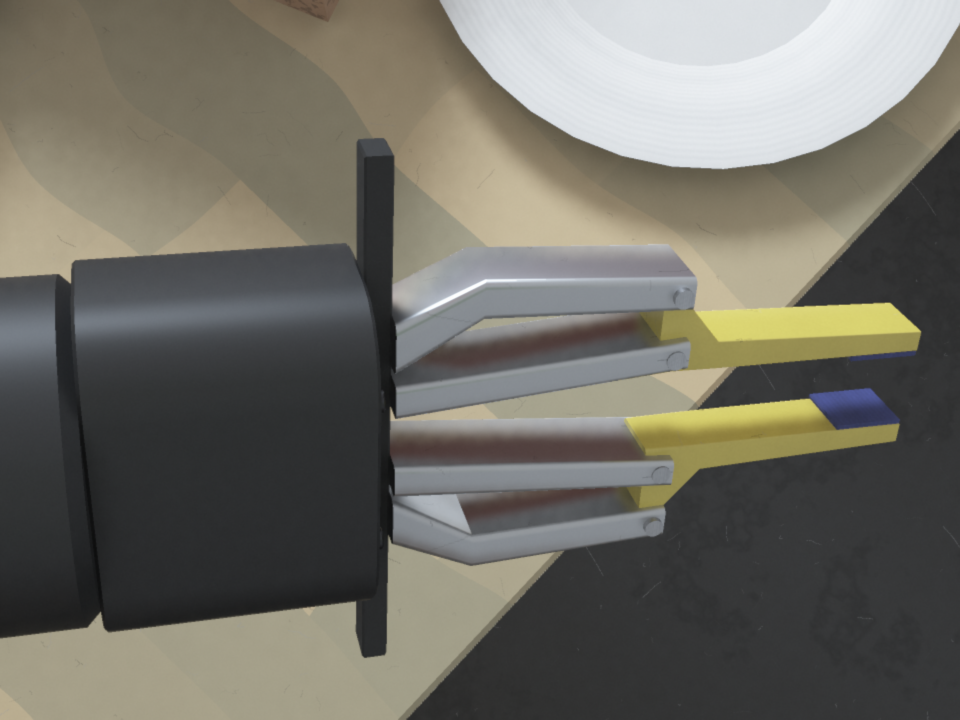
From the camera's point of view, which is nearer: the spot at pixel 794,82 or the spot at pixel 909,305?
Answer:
spot at pixel 794,82
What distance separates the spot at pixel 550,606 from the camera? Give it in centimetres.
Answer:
112.8
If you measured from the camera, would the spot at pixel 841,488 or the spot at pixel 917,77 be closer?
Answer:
spot at pixel 917,77
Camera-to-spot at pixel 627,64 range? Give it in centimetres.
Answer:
55.5
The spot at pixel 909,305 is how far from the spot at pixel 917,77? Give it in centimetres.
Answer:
67.8
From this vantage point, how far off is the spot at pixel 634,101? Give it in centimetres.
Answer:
54.6
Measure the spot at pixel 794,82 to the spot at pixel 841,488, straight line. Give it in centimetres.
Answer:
66.6
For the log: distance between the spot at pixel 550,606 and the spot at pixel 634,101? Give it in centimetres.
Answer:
65.8
